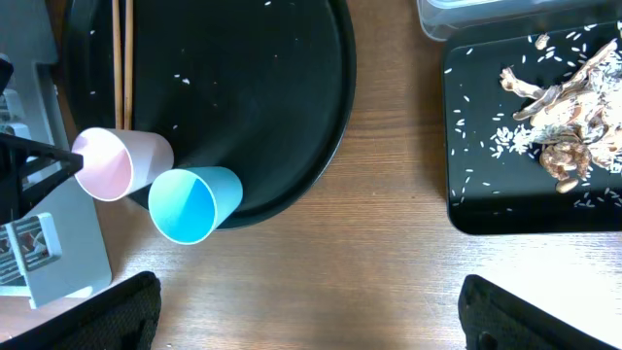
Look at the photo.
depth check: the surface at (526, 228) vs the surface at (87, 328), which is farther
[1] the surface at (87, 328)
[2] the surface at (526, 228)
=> [2] the surface at (526, 228)
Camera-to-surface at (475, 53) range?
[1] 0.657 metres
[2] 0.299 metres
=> [2] 0.299 metres
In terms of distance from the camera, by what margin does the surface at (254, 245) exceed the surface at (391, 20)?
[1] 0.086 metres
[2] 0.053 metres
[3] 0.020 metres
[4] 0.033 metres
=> [1] 0.086 metres
